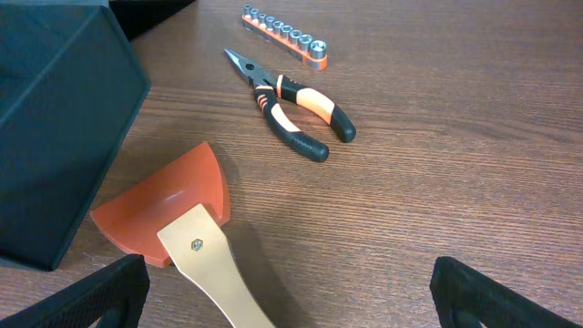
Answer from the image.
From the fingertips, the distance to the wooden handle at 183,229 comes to 116 mm.
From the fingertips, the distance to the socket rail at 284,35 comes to 265 mm.
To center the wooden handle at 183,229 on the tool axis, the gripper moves 68 mm to the left and 46 mm down.
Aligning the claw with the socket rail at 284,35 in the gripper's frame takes 6 mm to the left and 64 mm up.
